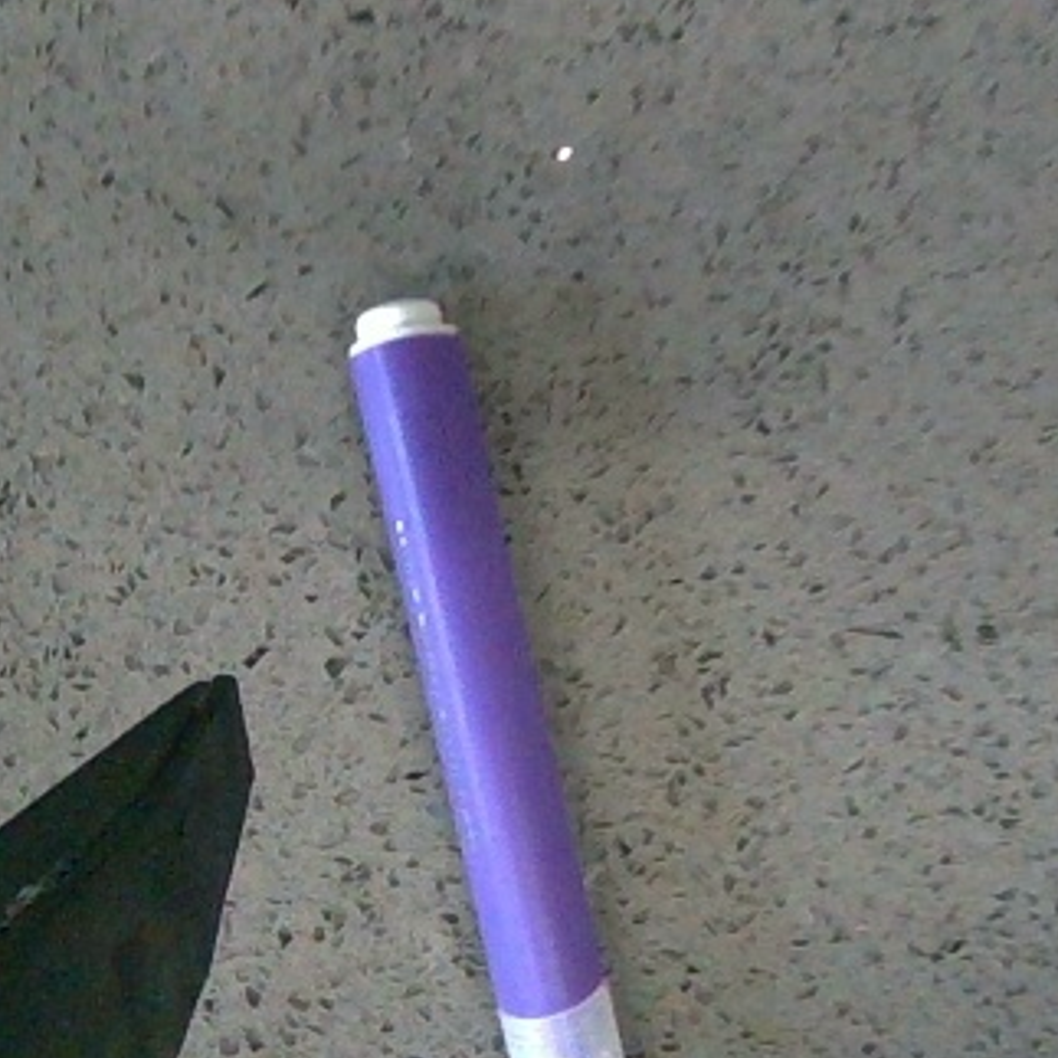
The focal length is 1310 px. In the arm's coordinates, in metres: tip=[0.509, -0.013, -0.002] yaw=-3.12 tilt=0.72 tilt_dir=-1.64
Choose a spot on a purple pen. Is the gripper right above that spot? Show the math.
Purple pen: at (407, 361)
Where the gripper would land: (646, 725)
Gap right in the picture ≈ -0.035 m
Gap up in the picture ≈ 0.048 m
Picture right, in the arm's axes = (cos(yaw), sin(yaw)) = (cos(-3.12), sin(-3.12)) = (-1.000, -0.022)
Picture up, in the arm's axes = (-sin(yaw), cos(yaw)) = (0.022, -1.000)
Move = gap right × picture right + gap up × picture up = -0.035 × (-1.000, -0.022) + 0.048 × (0.022, -1.000) = (0.036, -0.047) m
Target = tip + move = (0.509, -0.013) + (0.036, -0.047) = (0.545, -0.060) m
Length of the move = √(0.036² + (-0.047)²) = 0.059 m
Lined up (within 0.02 m)? 0.059 ≥ 0.02, so no
